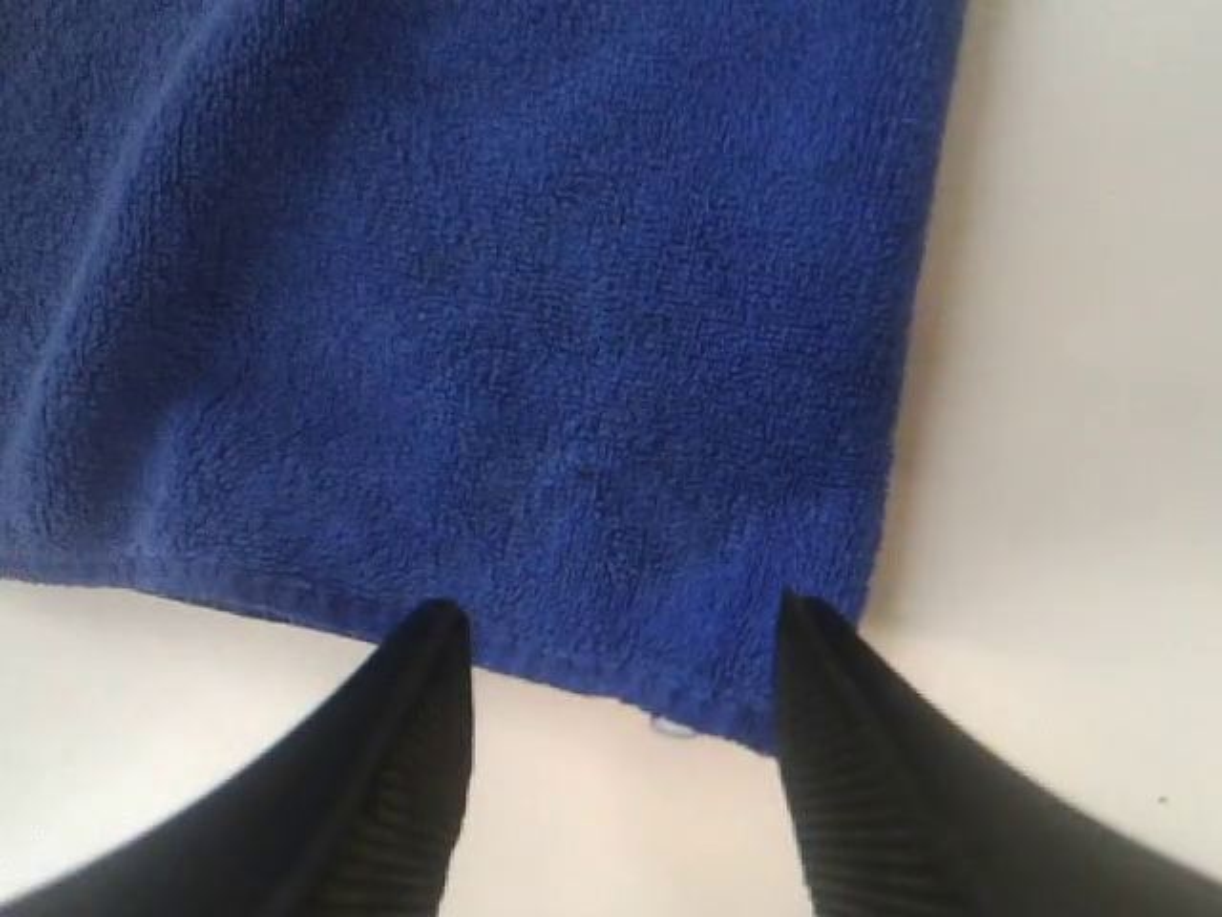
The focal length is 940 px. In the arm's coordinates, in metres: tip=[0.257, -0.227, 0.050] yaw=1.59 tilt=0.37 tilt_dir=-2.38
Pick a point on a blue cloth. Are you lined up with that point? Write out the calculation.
Blue cloth: pixel (493, 304)
Where the gripper would land: (679, 582)
Error right in the picture ≈ -0.035 m
Error up in the picture ≈ 0.047 m
Picture right, in the arm's axes = (cos(yaw), sin(yaw)) = (cos(1.59), sin(1.59)) = (-0.019, 1.000)
Picture up, in the arm's axes = (-sin(yaw), cos(yaw)) = (-1.000, -0.019)
Move = error right × picture right + error up × picture up = -0.035 × (-0.019, 1.000) + 0.047 × (-1.000, -0.019) = (-0.046, -0.036) m
Target = tip + move = (0.257, -0.227) + (-0.046, -0.036) = (0.211, -0.263) m
Length of the move = √((-0.046)² + (-0.036)²) = 0.058 m
Lined up (within 0.02 m)? 0.058 ≥ 0.02, so no
